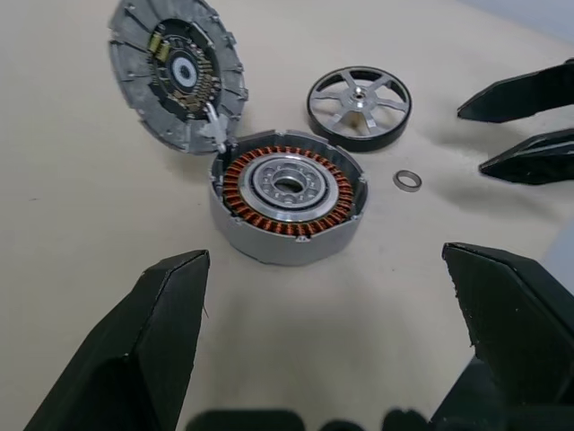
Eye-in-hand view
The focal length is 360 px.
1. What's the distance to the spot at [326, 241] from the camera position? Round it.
0.17 m
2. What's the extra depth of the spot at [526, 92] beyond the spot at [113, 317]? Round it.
0.16 m
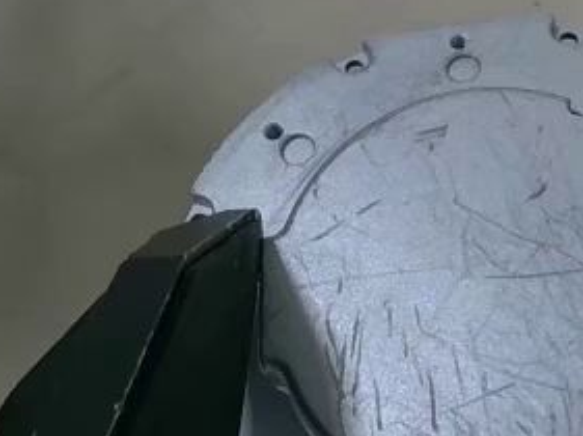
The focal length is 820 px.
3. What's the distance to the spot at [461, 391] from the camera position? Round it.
0.09 m
